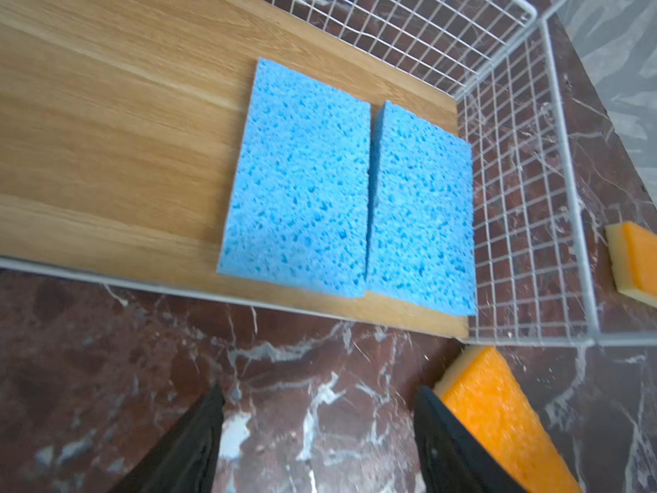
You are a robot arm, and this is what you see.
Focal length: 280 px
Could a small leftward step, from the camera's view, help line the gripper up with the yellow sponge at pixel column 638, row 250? no
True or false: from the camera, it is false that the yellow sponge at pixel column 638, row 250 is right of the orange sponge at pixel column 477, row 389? false
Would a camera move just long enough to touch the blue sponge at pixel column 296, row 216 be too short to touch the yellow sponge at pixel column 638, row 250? yes
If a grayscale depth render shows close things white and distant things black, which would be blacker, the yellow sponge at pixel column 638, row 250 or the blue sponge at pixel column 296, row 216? the yellow sponge
